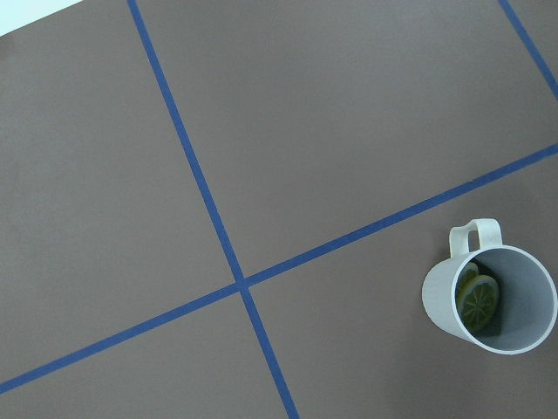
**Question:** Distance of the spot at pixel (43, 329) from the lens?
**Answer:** 17.1in from the camera.

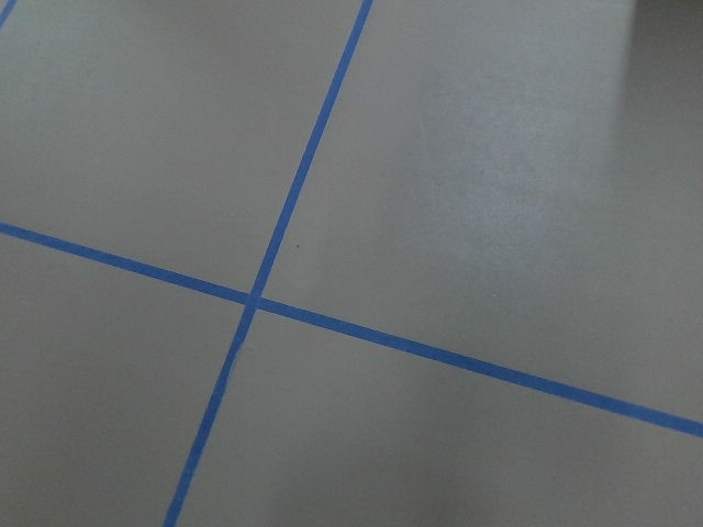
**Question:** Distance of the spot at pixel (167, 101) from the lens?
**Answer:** 20.0in from the camera.

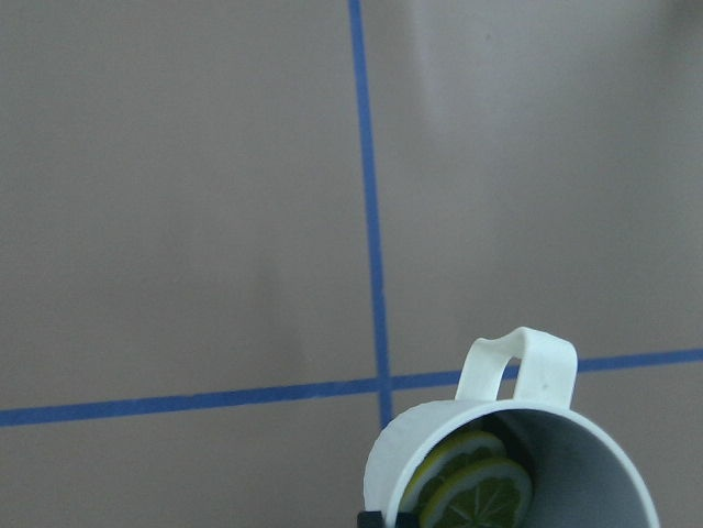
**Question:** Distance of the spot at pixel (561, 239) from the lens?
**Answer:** 16.7in from the camera.

